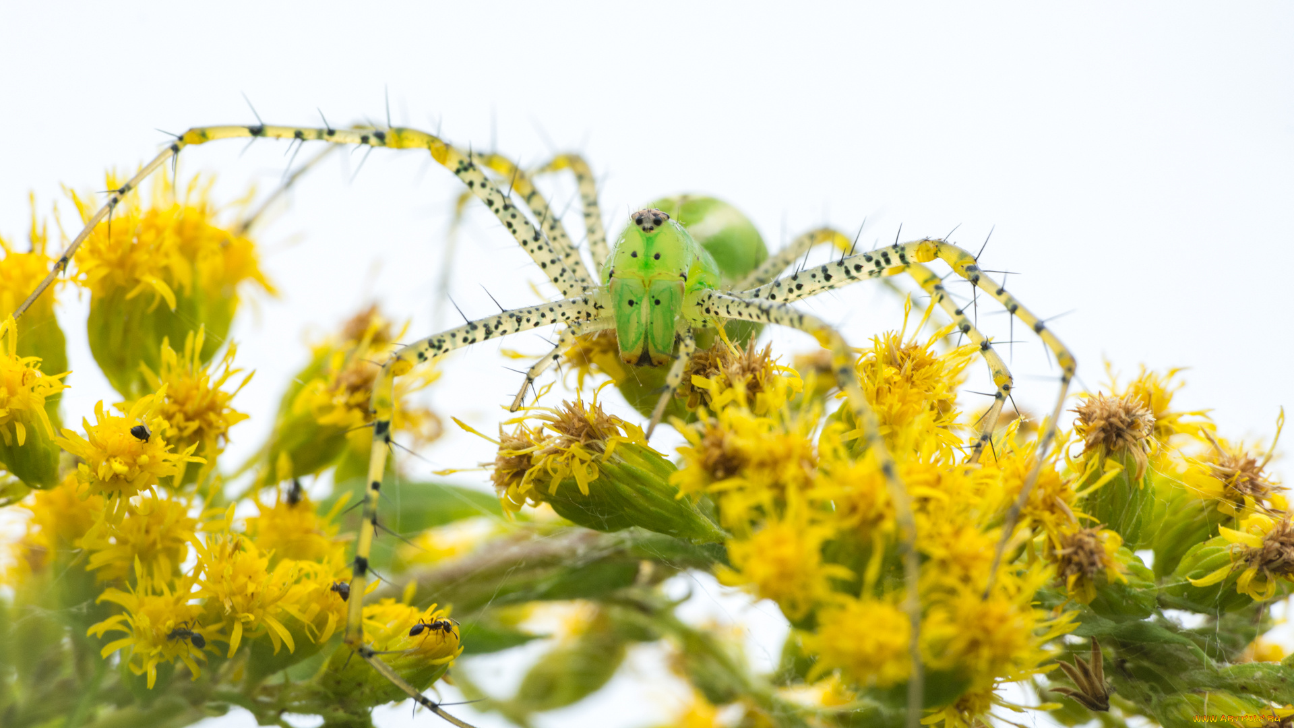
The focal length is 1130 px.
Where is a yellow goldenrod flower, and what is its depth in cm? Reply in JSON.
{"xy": [592, 473], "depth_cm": 4.7}
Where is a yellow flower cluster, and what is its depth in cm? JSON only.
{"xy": [161, 276], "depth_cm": 5.6}
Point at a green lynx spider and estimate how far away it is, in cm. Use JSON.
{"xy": [643, 317], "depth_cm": 5.3}
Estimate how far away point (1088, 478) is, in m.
0.05
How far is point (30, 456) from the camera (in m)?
0.05
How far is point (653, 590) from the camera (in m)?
0.06
